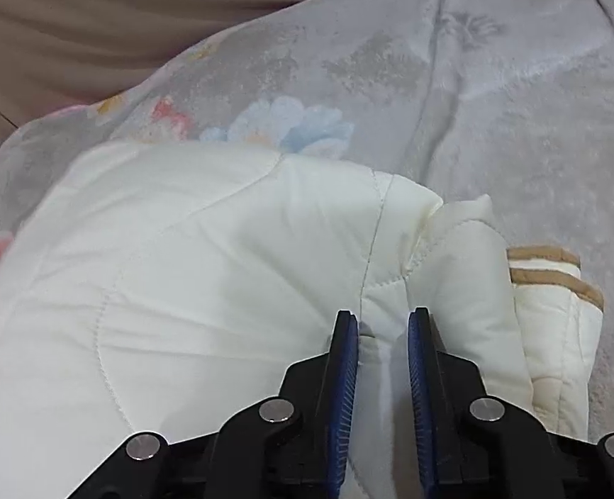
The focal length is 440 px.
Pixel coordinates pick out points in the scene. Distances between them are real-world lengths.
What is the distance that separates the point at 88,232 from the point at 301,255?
3.81 inches

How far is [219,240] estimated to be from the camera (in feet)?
0.538

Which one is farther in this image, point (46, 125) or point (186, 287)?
point (46, 125)

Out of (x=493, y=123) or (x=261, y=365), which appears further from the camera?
(x=493, y=123)

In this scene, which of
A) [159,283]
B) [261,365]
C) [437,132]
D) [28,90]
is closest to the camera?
[261,365]

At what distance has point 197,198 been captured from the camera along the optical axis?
0.174m

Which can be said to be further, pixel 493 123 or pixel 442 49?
pixel 442 49

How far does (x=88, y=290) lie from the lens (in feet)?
0.526

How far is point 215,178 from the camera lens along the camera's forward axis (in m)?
0.178

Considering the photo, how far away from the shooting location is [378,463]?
0.106m

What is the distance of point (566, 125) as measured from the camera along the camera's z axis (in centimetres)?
21.8

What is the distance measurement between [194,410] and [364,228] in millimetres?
88

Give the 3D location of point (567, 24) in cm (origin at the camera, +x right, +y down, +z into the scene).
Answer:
(19.8, -17.7, 26.1)

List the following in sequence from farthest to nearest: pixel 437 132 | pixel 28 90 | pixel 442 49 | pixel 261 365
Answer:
pixel 28 90, pixel 442 49, pixel 437 132, pixel 261 365

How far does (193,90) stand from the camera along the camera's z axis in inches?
17.38

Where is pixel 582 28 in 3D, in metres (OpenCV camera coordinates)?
(0.207, -0.171, 0.253)

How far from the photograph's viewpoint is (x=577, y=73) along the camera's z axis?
9.35 inches

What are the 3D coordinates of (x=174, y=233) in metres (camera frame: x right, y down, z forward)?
(-0.053, -0.006, 0.168)

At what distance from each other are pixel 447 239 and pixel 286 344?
62 mm

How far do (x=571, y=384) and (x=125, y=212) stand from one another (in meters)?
0.175

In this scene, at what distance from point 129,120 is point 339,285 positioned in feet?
1.460

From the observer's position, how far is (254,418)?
84 mm

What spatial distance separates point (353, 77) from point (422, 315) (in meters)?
0.280
